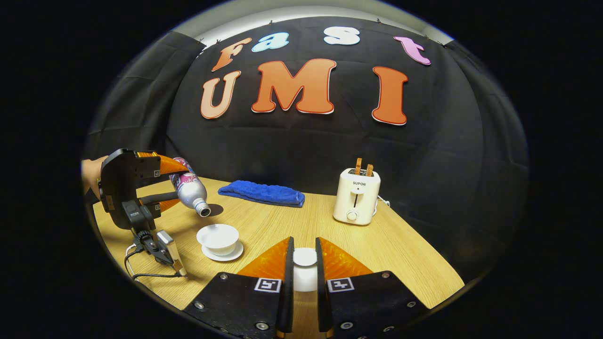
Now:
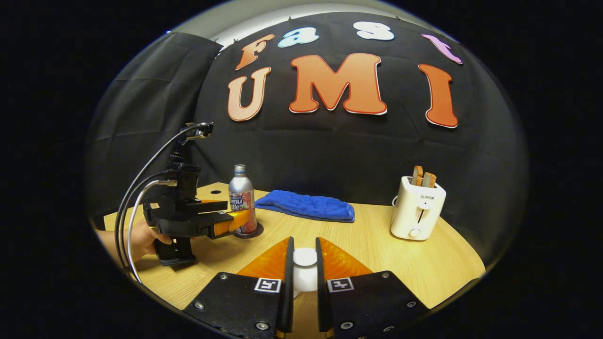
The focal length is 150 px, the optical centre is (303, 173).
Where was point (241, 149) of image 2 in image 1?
[209, 143]
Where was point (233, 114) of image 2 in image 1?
[204, 112]
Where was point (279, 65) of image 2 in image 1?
[249, 69]
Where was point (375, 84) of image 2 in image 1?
[326, 87]
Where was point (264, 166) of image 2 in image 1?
[228, 159]
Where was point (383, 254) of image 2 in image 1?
[321, 233]
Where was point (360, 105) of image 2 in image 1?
[310, 105]
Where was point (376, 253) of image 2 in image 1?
[314, 231]
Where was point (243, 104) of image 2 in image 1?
[213, 104]
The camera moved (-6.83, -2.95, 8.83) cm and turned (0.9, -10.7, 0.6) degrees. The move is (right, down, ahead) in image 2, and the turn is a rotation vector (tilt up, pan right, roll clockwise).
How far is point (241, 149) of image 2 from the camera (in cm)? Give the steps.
Match in image 1: (209, 143)
Lens distortion: too large to triangulate
Depth by eye ≈ 69.4 cm
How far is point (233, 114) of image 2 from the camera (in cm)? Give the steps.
Match in image 1: (204, 112)
Lens distortion: too large to triangulate
Depth by eye ≈ 68.1 cm
